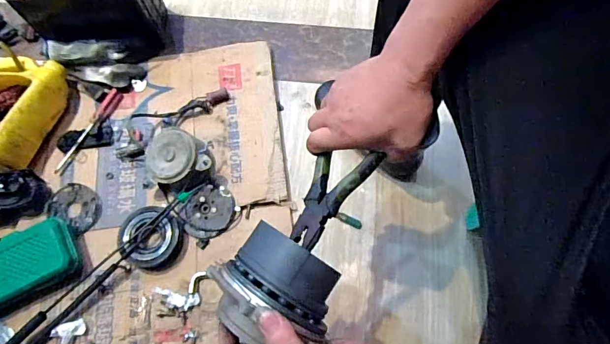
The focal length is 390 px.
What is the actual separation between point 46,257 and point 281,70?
0.554 metres

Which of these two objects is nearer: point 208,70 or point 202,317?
point 202,317

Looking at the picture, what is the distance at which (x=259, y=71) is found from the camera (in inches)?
31.96

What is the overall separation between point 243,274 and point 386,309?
1.287 ft

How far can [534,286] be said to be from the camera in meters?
0.326

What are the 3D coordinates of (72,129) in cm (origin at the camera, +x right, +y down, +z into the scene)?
(-46.9, -8.5, 79.0)

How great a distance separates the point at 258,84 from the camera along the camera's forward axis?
0.803 meters

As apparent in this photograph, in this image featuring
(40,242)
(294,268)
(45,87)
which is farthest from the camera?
(45,87)

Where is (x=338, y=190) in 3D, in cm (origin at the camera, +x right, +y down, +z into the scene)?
(3.3, 1.8, 38.5)

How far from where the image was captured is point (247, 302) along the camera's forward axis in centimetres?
31.7

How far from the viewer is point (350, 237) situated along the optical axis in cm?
70.0

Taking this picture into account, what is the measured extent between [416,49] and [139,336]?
0.624 m

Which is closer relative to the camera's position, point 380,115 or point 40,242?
point 380,115

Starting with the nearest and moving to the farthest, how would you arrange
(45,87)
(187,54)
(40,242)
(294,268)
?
1. (294,268)
2. (40,242)
3. (45,87)
4. (187,54)

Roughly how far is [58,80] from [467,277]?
33.25 inches

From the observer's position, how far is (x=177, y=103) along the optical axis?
80.9 cm

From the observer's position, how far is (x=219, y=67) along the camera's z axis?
827 millimetres

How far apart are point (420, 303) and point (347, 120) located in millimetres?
430

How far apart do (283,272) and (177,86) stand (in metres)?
0.613

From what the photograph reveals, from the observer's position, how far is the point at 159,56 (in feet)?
2.789

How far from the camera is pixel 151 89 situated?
0.825 meters

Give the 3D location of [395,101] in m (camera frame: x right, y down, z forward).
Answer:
(0.079, -0.061, 0.340)

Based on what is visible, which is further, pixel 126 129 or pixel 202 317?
pixel 126 129
